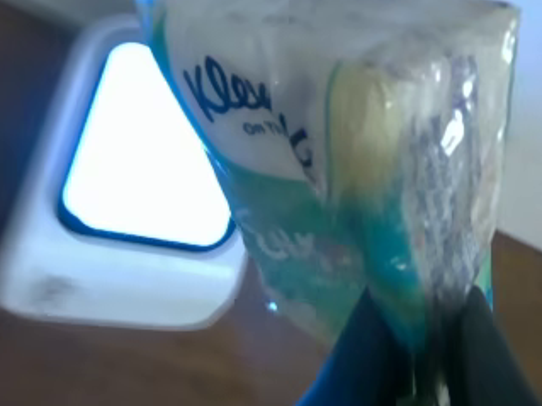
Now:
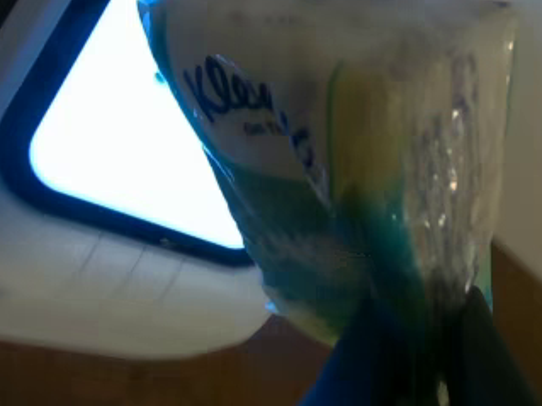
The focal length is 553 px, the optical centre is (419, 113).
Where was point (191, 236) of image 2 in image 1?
[176, 242]
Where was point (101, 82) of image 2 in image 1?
[100, 165]
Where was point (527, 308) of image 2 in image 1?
[516, 271]
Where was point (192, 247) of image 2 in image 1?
[173, 249]
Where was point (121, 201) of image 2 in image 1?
[124, 228]
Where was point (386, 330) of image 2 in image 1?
on the gripper
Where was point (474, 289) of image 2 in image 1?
on the gripper
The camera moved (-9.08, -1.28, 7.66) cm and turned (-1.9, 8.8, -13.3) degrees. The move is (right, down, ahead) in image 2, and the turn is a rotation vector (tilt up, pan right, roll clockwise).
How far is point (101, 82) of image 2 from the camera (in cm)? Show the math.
Same point in image 1: (100, 165)
Lens distortion: small
Without the rotation = (100, 165) rotated by (1.9, -8.8, 13.3) degrees = (-26, 58)
Shift in x = -26 - 101 = -127 px
Pixels from centre = -26 - 419 = -445 px
Depth = (focal length * move right - pixels from centre * move ahead) / shift = (553 * (-9.08) - (-445) * 7.66) / (-127) = (-5021.24 - (-3408.7)) / (-127) = -1612.54 / (-127) = 12.7 cm
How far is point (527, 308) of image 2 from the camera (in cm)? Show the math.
Same point in image 1: (516, 271)
Lens distortion: small
Without the rotation = (516, 271) rotated by (1.9, -8.8, 13.3) degrees = (394, 258)
Shift in x = 394 - 527 = -133 px
Pixels from centre = 394 - 419 = -25 px
Depth = (focal length * move right - pixels from centre * move ahead) / shift = (553 * (-9.08) - (-25) * 7.66) / (-133) = (-5021.24 - (-191.5)) / (-133) = -4829.74 / (-133) = 36.3 cm
